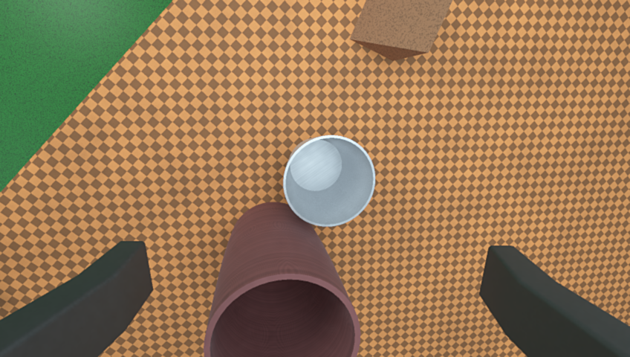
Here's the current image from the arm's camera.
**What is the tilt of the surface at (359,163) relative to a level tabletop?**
82°.

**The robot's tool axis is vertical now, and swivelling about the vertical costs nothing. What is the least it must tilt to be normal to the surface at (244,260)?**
90°.

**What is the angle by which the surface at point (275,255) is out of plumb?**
0°.

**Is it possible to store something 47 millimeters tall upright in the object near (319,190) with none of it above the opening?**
Yes.

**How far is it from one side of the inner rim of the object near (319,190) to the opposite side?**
94 millimeters.

